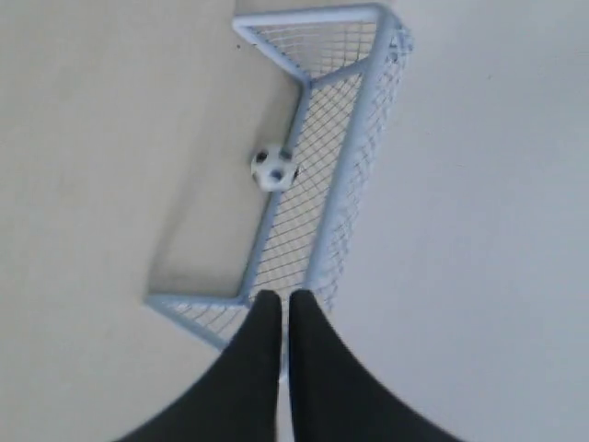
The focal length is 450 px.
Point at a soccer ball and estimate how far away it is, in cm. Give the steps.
Position in the image: (274, 172)
Opposite edges: (262, 150), (287, 189)
Apparent span = sqrt((287 - 262)^2 + (189 - 150)^2) = 46 px
True span ≈ 3.6 cm
Distance from the camera = focal length * true span / apparent span = 450 * 3.6 / 46 = 35.2 cm
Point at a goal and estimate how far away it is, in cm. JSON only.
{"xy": [348, 87], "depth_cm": 36.9}
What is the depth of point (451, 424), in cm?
31.0
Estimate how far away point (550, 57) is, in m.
0.332
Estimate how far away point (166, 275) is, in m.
0.297
